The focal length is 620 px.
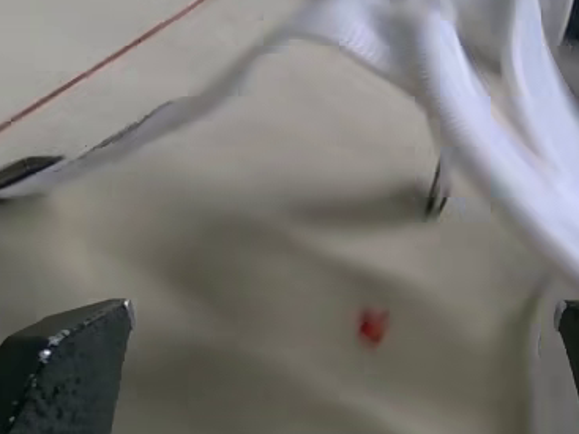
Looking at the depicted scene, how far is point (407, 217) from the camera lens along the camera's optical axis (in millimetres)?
209

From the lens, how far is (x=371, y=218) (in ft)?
0.670

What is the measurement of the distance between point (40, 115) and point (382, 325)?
13.4 cm

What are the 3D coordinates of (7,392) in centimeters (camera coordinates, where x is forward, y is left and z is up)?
(6.3, 3.0, -1.8)

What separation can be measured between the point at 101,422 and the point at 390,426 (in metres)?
0.084

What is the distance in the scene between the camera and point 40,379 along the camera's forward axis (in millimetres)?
66

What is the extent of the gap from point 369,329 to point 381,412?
27 mm

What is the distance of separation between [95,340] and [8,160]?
0.130 m

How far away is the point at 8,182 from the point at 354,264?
0.341 feet

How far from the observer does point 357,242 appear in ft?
0.638

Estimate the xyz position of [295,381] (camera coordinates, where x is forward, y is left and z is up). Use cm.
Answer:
(15.0, -0.2, -4.0)

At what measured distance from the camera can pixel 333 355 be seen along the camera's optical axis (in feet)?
0.520

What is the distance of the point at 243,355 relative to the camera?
0.500 feet

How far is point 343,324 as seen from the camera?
16.8 cm

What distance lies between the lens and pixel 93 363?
0.264ft

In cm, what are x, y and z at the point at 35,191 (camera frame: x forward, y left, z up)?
(18.3, 7.4, 0.7)

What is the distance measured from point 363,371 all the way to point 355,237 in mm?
52

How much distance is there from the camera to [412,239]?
20.1cm
